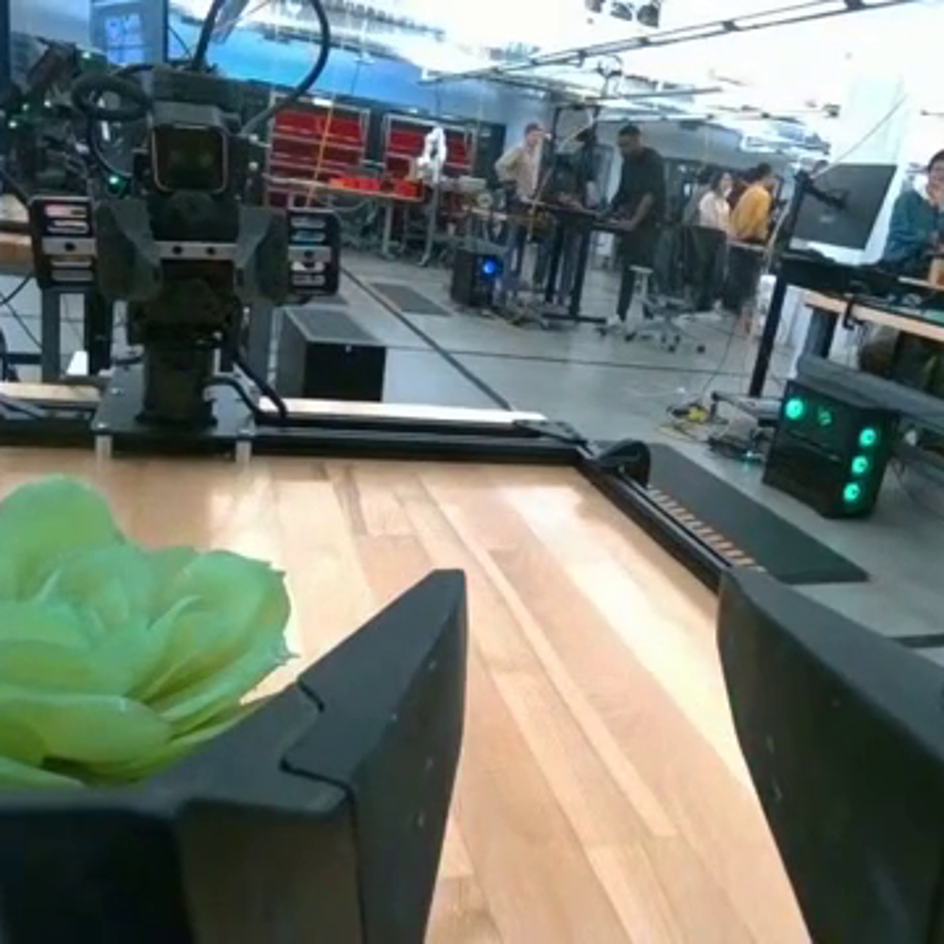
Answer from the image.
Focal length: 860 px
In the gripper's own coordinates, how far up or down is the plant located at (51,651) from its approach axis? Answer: Move 2.7 centimetres down.
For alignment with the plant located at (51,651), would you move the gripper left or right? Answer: Should be left.
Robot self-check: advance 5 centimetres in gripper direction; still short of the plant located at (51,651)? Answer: No
